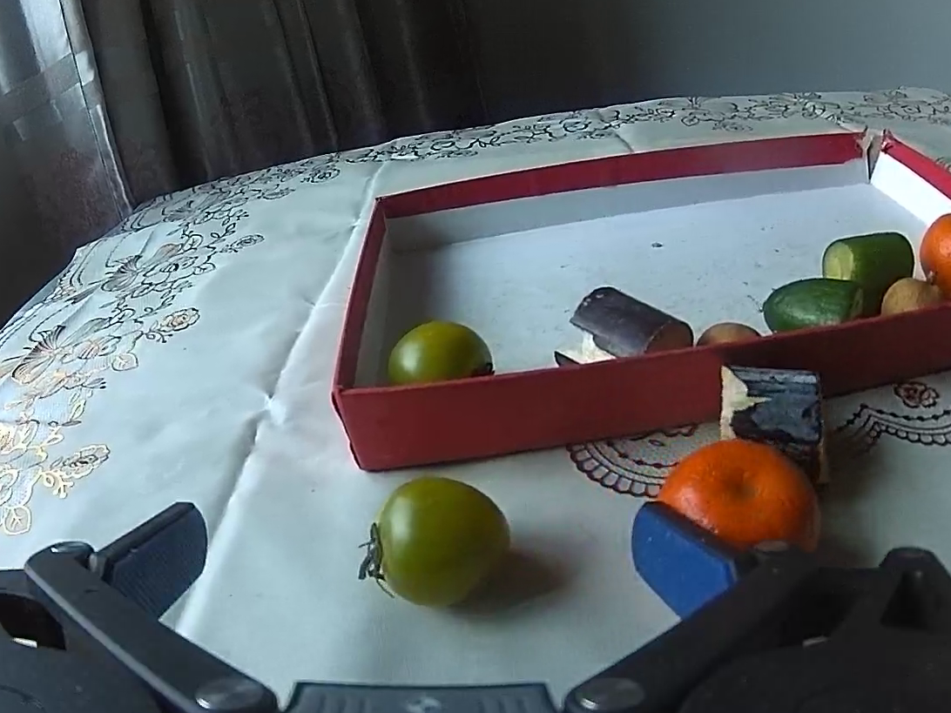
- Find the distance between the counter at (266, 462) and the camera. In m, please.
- The distance between the lens and the counter at (266, 462) is 0.237 m.
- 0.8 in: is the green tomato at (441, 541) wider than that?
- Yes
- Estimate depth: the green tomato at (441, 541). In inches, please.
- The green tomato at (441, 541) sits 6.1 in from the camera.
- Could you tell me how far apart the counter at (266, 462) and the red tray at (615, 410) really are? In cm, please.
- The estimated distance from the red tray at (615, 410) to the counter at (266, 462) is 12.7 cm.
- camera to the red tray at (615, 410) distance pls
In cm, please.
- Looking through the camera, the red tray at (615, 410) is about 19.9 cm away.
